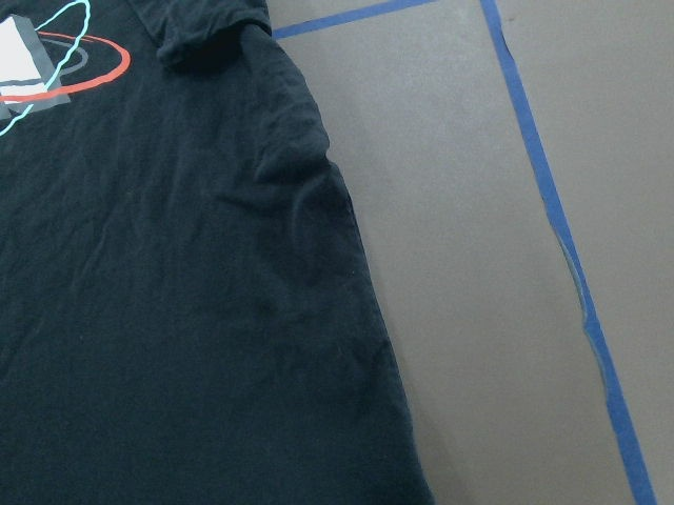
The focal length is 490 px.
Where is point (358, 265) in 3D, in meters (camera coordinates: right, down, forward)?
(0.012, 0.009, 0.294)

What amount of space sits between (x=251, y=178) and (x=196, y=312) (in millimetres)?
95

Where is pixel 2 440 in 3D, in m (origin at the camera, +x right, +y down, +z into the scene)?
(-0.207, 0.117, 0.298)

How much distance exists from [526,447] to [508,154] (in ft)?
0.57

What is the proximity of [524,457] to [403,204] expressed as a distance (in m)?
0.16

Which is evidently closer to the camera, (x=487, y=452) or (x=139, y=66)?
(x=487, y=452)

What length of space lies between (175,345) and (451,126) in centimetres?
22.4

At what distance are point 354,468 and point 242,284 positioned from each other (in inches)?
4.92

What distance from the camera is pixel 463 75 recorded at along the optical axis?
33.2 cm

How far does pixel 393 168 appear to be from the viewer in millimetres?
318

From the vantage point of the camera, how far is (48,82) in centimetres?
38.8

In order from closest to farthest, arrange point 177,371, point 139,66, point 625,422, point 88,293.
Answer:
point 625,422, point 177,371, point 88,293, point 139,66

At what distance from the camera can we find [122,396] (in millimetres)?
294

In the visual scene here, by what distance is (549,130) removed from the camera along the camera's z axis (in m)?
0.31

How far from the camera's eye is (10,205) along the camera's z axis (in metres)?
0.35

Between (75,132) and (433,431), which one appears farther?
(75,132)

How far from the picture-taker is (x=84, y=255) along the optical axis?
331 mm

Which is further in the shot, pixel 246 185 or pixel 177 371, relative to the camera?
pixel 246 185

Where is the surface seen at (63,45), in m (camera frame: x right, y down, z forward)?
(-0.225, -0.168, 0.398)

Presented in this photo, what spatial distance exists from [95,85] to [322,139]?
0.659 ft

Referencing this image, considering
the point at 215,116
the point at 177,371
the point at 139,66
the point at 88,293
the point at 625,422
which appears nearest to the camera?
the point at 625,422

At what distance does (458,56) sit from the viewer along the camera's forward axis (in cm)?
33.7

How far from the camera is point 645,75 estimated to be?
30.9 centimetres
